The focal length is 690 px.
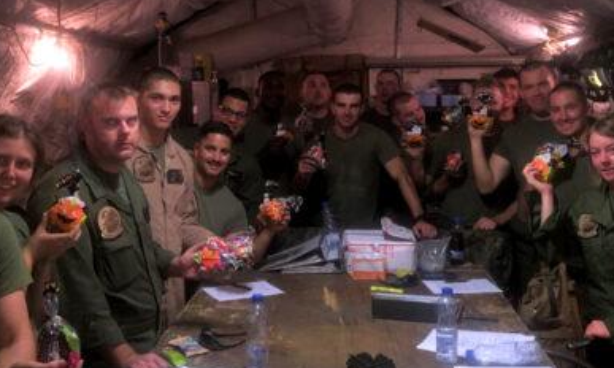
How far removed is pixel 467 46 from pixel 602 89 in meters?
4.51

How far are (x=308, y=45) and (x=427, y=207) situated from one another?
4.82 m

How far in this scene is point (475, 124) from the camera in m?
4.69

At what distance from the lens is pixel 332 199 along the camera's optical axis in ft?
16.0

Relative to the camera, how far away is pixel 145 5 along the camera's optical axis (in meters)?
7.19

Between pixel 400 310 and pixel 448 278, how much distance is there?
0.79m

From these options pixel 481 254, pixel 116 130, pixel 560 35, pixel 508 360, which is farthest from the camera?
pixel 560 35

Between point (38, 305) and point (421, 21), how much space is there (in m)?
8.23

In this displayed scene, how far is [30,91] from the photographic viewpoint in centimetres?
561

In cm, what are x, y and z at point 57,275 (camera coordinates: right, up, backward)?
(-96, -35, -268)

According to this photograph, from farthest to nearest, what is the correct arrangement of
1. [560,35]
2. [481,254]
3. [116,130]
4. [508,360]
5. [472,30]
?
[472,30]
[560,35]
[481,254]
[116,130]
[508,360]

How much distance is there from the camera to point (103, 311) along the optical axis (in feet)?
8.83

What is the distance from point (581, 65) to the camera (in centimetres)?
605

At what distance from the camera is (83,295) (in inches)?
105

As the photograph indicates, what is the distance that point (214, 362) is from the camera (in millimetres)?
2462

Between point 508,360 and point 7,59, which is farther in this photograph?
point 7,59

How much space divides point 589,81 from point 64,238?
4.69m

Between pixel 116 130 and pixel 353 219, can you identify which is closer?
pixel 116 130

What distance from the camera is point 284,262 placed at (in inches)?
160

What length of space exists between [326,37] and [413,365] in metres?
6.86

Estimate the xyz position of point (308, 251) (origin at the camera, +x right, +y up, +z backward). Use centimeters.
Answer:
(1, -40, -412)

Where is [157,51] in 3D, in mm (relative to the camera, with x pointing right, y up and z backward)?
(-1862, 1653, -8745)
